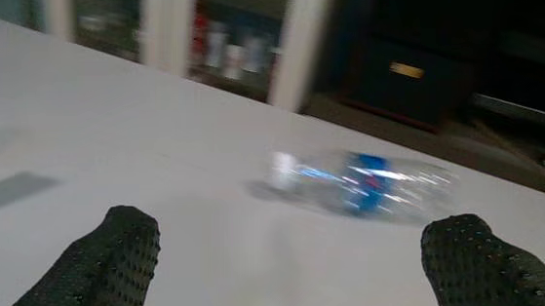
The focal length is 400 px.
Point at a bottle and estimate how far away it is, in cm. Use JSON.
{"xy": [354, 184], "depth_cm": 32.9}
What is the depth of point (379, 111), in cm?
91.7
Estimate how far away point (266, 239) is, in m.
0.283
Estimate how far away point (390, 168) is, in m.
0.334
